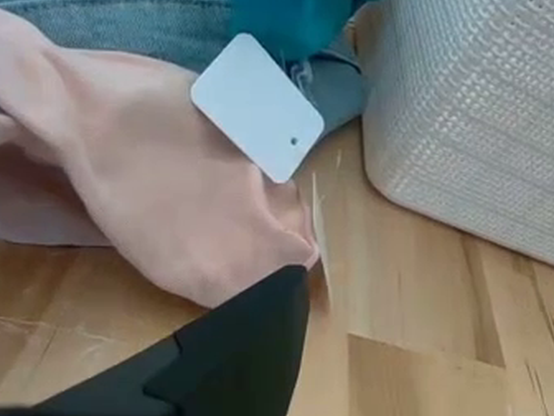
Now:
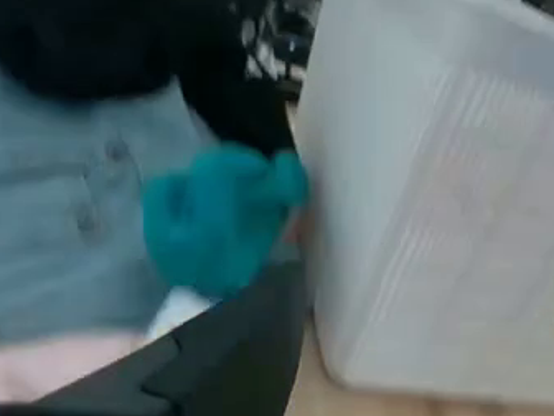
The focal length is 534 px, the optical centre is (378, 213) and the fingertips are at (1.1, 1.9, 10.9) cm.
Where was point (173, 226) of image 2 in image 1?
out of view
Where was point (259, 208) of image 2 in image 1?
out of view
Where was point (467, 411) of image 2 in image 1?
[497, 255]
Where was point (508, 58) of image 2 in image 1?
out of view
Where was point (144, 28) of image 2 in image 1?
out of view
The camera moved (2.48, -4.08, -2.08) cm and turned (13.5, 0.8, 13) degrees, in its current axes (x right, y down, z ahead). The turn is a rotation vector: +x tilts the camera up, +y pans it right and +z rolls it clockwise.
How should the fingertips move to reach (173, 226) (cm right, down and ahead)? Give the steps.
In image 1: out of view, so can't triangulate
Estimated depth ~ 22.7 cm
Right of the camera = (x - centre x) * depth / focal length = (173 - 378) * 22.7 / 534 = -8.7 cm
Down from the camera = (y - centre y) * depth / focal length = (226 - 213) * 22.7 / 534 = 0.6 cm
From the fingertips = (right, down, depth) - fingertips = (-8.7, 0.6, 22.7) - (1.1, 1.9, 10.9) = (-9.8, -1.3, 11.8) cm
Is that point where the fingertips would close? no
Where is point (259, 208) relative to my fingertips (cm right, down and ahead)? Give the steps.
In image 1: out of view, so can't triangulate
Estimated depth ~ 29.0 cm
Right of the camera = (x - centre x) * depth / focal length = (259 - 378) * 29.0 / 534 = -6.5 cm
Down from the camera = (y - centre y) * depth / focal length = (208 - 213) * 29.0 / 534 = -0.3 cm
From the fingertips = (right, down, depth) - fingertips = (-6.5, -0.3, 29.0) - (1.1, 1.9, 10.9) = (-7.6, -2.2, 18.1) cm
Is that point where the fingertips would close? no
